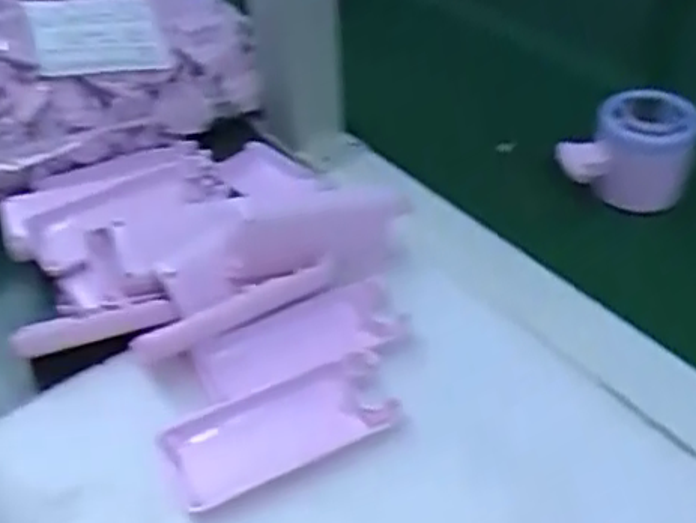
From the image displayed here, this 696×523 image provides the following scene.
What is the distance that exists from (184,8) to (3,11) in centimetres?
12.0

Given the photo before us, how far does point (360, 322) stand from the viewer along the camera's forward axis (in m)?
0.431

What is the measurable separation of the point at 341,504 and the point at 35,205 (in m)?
0.247

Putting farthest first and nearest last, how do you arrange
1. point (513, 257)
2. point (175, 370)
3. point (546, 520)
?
point (513, 257)
point (175, 370)
point (546, 520)

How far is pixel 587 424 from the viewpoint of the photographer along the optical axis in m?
0.394

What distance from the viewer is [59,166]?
0.509 metres

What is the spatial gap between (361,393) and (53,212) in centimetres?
20.3

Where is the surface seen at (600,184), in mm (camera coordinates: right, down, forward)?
(152, -46, 505)

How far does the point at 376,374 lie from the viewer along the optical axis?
396 millimetres

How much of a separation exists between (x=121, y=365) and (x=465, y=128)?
113.8 centimetres

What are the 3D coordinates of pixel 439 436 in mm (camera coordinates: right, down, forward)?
(42, 80, 381)

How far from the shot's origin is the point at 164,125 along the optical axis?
0.547m

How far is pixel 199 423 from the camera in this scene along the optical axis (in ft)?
1.222

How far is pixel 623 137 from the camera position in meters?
0.483

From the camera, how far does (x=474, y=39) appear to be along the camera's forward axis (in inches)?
51.76

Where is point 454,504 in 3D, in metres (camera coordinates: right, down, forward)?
(0.045, 0.103, 0.355)

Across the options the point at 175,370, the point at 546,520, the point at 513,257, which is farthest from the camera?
the point at 513,257

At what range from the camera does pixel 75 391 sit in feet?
1.344

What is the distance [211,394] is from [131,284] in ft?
0.240

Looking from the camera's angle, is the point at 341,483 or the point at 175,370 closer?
the point at 341,483

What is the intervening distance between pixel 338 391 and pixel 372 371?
1.9 cm

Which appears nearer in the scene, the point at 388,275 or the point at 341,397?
the point at 341,397

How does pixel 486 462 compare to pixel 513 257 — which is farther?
pixel 513 257
